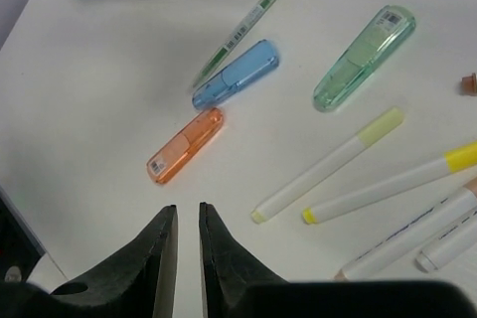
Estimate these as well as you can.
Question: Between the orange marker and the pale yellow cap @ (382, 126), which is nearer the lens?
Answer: pale yellow cap

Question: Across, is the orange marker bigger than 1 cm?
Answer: Yes.

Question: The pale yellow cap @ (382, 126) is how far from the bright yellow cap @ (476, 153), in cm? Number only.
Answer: 5.5

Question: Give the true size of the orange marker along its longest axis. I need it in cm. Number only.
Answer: 8.6

